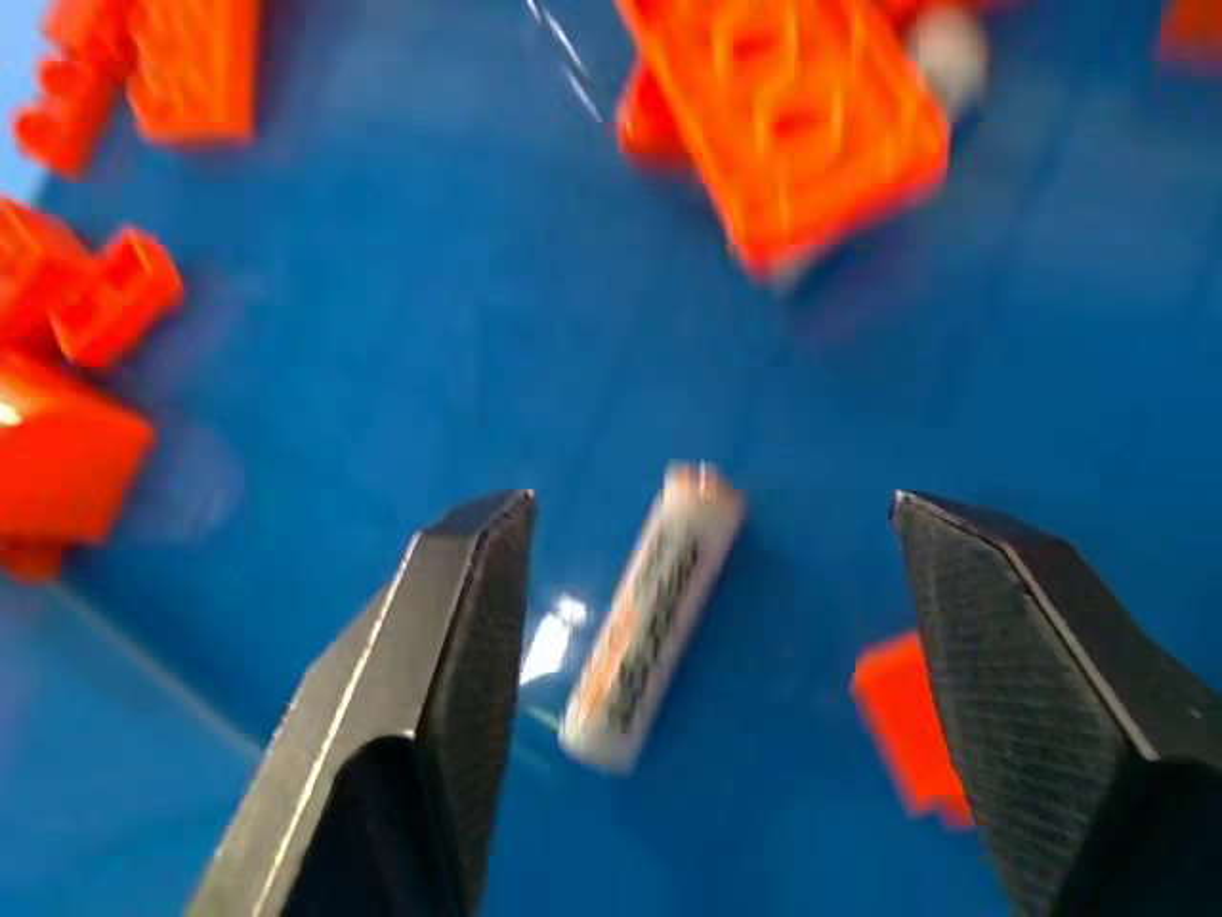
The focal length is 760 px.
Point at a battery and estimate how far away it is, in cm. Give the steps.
Position in the image: (694, 524)
Endpoints: (613, 600), (690, 633)
Size in pixels = sqrt((690 - 613)^2 + (633 - 600)^2) = 84 px
Real size: about 1.5 cm
Distance from the camera = focal length * real size / size in pixels = 760 * 1.5 / 84 = 13.6 cm
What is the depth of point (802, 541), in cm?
13.6
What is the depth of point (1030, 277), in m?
0.13
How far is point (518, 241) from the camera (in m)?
0.17
